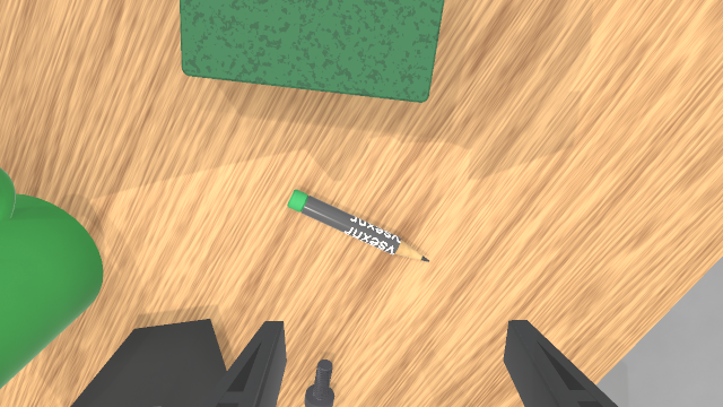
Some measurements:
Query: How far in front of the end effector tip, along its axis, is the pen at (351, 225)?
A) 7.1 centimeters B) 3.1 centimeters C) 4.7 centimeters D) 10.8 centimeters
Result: D) 10.8 centimeters
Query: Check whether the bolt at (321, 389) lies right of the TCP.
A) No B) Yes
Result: A) No
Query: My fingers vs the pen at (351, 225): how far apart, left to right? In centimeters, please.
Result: 1.5 centimeters left.
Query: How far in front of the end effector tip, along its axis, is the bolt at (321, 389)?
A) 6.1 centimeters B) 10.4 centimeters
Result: B) 10.4 centimeters
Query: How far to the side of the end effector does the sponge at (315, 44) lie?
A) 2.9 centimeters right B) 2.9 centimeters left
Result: B) 2.9 centimeters left
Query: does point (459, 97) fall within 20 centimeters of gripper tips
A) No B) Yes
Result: B) Yes
